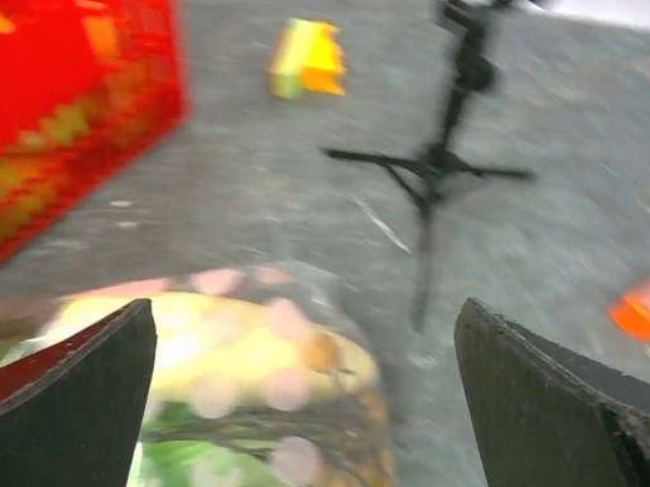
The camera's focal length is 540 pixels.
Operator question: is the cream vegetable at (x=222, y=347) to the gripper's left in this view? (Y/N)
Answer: Y
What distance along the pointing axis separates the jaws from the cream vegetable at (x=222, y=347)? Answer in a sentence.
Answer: Counting only the direction the gripper points, the cream vegetable at (x=222, y=347) is ahead of the jaw tips by 67 mm.
